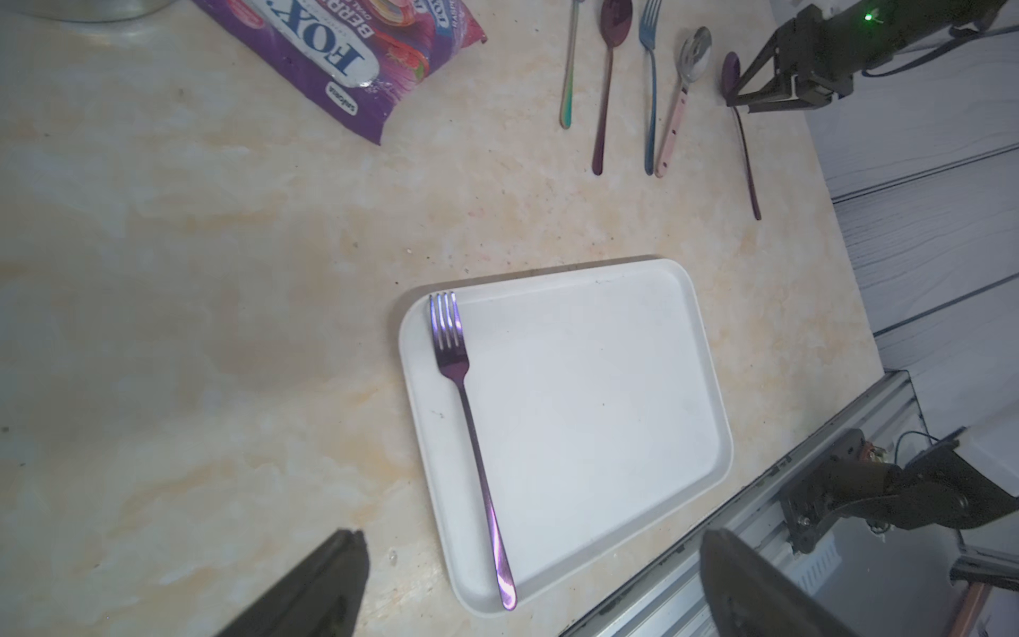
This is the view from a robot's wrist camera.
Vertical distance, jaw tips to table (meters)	0.169
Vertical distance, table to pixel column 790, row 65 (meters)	0.089
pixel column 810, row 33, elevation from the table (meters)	0.111
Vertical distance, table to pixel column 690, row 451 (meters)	0.000
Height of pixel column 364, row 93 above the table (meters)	0.027
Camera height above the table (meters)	0.262
